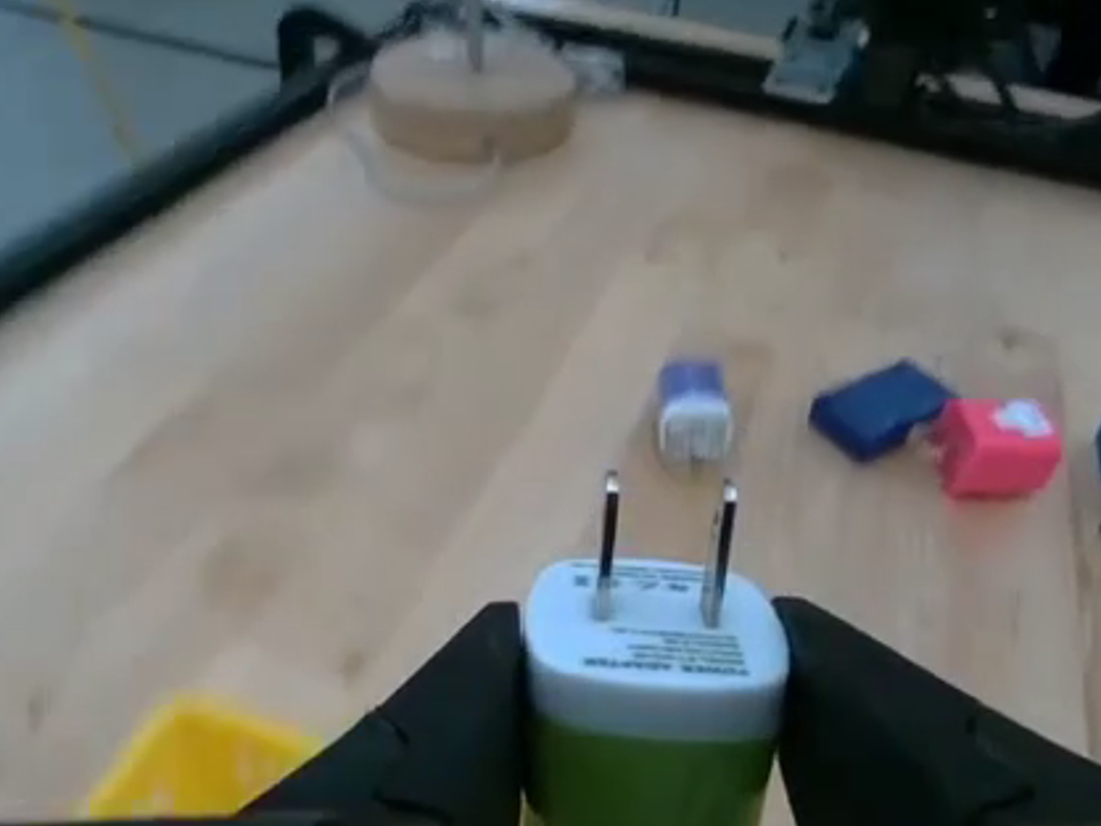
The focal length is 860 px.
To push the red plug at (991, 434) off the nearer of the photo's left and right edges, which side of it do I poke, left or right? Format: JSON -> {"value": "left"}
If one sentence says the blue chunk at (867, 415) is not left of centre and another says the blue chunk at (867, 415) is not right of centre, which sentence is wrong, the second or the first? Format: JSON -> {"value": "the second"}
Suppose the blue chunk at (867, 415) and the green-and-white plug adapter at (656, 645) were aligned directly in front of the lens, one behind the other. Which would hide the other, the green-and-white plug adapter at (656, 645) or the blue chunk at (867, 415)? Format: JSON -> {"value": "the green-and-white plug adapter"}
Viewed from the camera, which direction does the green-and-white plug adapter at (656, 645) move if it trades places with the red plug at (991, 434): left or right? Format: JSON -> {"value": "right"}
Using a depth slice that isolates whichever of the blue chunk at (867, 415) and the green-and-white plug adapter at (656, 645) is nearer, would the slice contain the green-and-white plug adapter at (656, 645)? Format: JSON -> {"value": "yes"}
If the green-and-white plug adapter at (656, 645) is pushed straight away from the blue chunk at (867, 415), which way does the green-and-white plug adapter at (656, 645) slide in the image, left or right? Format: JSON -> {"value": "left"}
